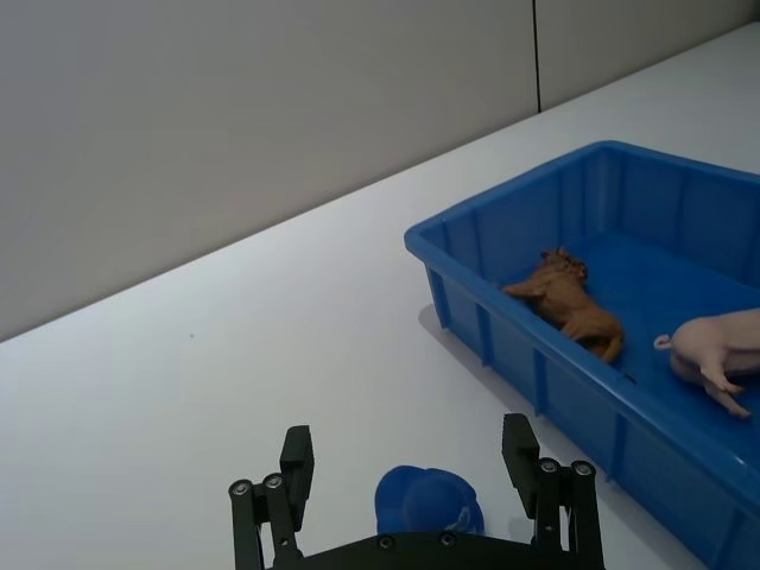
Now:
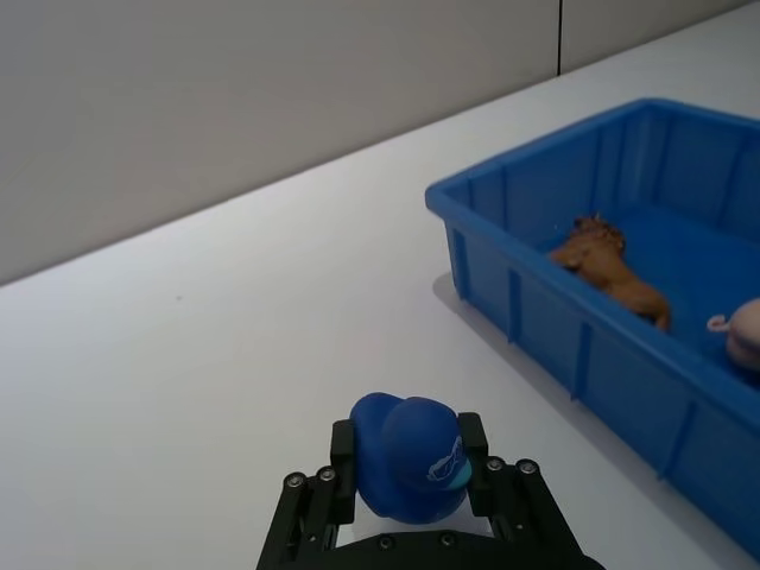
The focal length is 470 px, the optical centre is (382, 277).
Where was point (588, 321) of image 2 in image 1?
[538, 349]
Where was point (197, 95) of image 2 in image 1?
[206, 150]
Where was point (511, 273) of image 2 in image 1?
[478, 307]
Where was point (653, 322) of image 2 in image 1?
[606, 344]
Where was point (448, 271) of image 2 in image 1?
[431, 303]
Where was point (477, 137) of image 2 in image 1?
[463, 174]
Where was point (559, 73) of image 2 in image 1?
[540, 110]
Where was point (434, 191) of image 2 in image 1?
[411, 234]
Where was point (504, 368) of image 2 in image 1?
[479, 389]
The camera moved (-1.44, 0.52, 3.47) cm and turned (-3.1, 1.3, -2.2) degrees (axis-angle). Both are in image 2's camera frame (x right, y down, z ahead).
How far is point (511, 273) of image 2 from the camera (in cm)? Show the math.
Same point in image 1: (478, 307)
Lens distortion: small
With the camera's turn undone = (478, 307) rotated by (3.1, -1.3, 2.2) degrees = (466, 285)
Shift in x = 466 − 511 = -45 px
Pixels from centre = 466 − 382 = 84 px
Depth = (focal length × move right − pixels from centre × move ahead) / shift = (470 × (-1.44) − 84 × 3.47) / (-45) = (-676.8 − 291.48) / (-45) = -968.28 / (-45) = 21.5 cm
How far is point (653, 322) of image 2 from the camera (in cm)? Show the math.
Same point in image 1: (606, 344)
Lens distortion: small
With the camera's turn undone = (606, 344) rotated by (3.1, -1.3, 2.2) degrees = (589, 326)
Shift in x = 589 − 653 = -64 px
Pixels from centre = 589 − 382 = 207 px
Depth = (focal length × move right − pixels from centre × move ahead) / shift = (470 × (-1.44) − 207 × 3.47) / (-64) = (-676.8 − 718.29) / (-64) = -1395.09 / (-64) = 21.8 cm
